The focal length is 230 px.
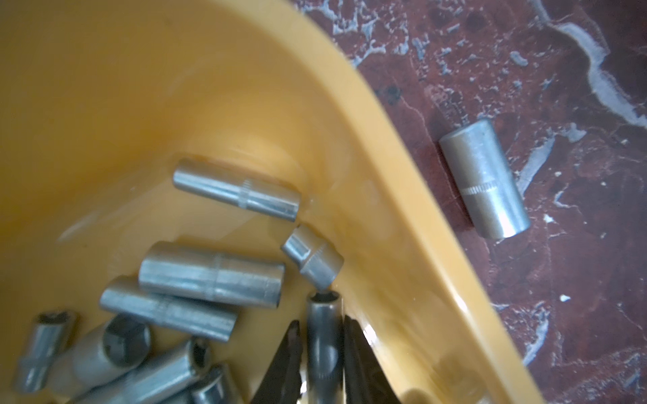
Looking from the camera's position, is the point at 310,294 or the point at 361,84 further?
the point at 310,294

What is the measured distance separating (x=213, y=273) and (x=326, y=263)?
0.134 feet

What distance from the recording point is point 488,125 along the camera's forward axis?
0.09 metres

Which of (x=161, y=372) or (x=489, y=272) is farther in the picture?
(x=489, y=272)

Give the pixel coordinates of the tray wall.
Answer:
[384,196]

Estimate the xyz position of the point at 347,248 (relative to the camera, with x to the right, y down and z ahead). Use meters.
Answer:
(0.010, 0.018, 0.091)

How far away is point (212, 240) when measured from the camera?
0.09 meters

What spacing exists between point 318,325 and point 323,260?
0.02 m

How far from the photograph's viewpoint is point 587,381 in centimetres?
12.1

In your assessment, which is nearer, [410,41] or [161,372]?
[161,372]

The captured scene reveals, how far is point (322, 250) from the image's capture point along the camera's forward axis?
8.7cm

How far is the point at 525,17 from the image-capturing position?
112 millimetres

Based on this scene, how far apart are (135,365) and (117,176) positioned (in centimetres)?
6.4

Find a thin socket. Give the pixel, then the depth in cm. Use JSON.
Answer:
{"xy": [324, 346], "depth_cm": 8.4}

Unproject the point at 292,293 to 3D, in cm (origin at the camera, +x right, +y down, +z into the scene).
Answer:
(-1.3, 3.7, 9.7)

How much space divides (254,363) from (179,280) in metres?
0.05

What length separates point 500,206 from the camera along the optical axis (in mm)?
93

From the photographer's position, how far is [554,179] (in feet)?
0.38

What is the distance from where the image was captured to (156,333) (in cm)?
9.0
